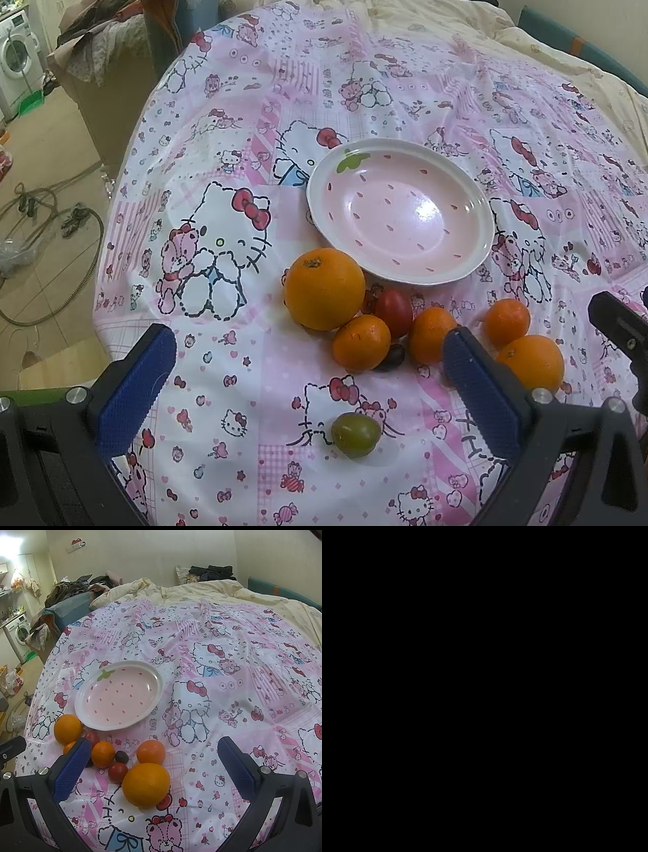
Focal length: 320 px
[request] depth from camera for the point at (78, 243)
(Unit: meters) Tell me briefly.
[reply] The point at (78, 243) is at a depth of 0.800 meters.
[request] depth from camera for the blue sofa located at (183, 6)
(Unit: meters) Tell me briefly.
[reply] The blue sofa located at (183, 6) is at a depth of 0.330 meters.
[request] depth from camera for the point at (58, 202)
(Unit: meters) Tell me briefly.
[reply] The point at (58, 202) is at a depth of 0.883 meters.
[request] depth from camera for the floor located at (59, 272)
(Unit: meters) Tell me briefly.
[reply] The floor located at (59, 272) is at a depth of 0.742 meters.
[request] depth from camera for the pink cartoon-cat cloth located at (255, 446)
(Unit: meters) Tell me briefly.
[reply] The pink cartoon-cat cloth located at (255, 446) is at a depth of 0.178 meters.
